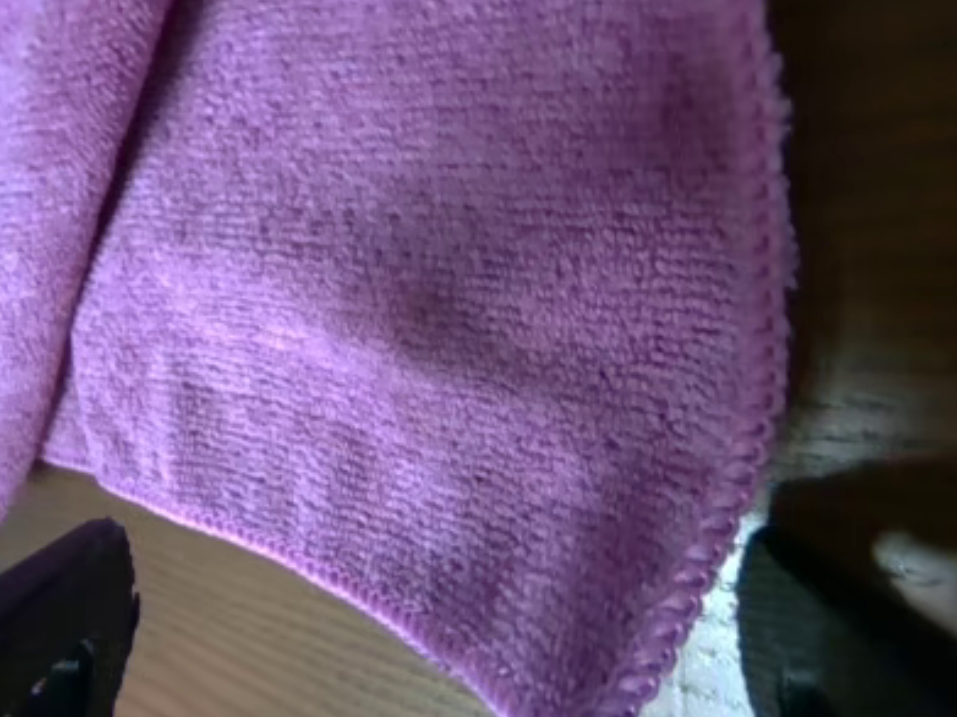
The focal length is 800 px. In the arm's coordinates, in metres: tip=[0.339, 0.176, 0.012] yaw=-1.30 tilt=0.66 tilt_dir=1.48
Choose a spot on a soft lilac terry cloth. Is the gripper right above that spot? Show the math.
Soft lilac terry cloth: at (331, 111)
Spot straight below the gripper: (494, 534)
Error right in the picture ≈ -0.032 m
Error up in the picture ≈ 0.056 m
Picture right, in the arm's axes = (cos(yaw), sin(yaw)) = (cos(-1.30), sin(-1.30)) = (0.267, -0.964)
Picture up, in the arm's axes = (-sin(yaw), cos(yaw)) = (0.964, 0.267)
Move = error right · picture right + error up · picture up = -0.032 · (0.267, -0.964) + 0.056 · (0.964, 0.267) = (0.045, 0.046) m
Target = tip + move = (0.339, 0.176) + (0.045, 0.046) = (0.384, 0.222) m
Distance to move = √(0.045² + 0.046²) = 0.064 m
Lined up (within 0.02 m)? 0.064 ≥ 0.02, so no
